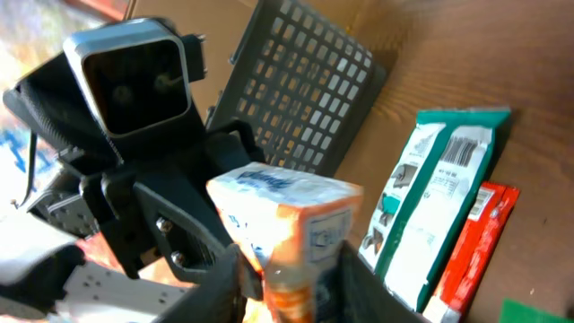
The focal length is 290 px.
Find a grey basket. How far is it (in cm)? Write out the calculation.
Pixel: (308, 79)
Edges: (234, 55), (361, 122)
Span in the image = √((361 − 234)² + (122 − 55)²) = 144 px
Actual span ≈ 27.3 cm
Depth = focal length × actual span / span in the image = 290 × 27.3 / 144 = 55.0 cm
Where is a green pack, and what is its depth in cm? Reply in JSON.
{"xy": [433, 184], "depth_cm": 32.7}
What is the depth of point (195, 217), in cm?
11.8
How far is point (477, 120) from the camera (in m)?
0.312
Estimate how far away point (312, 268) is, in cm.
7.3
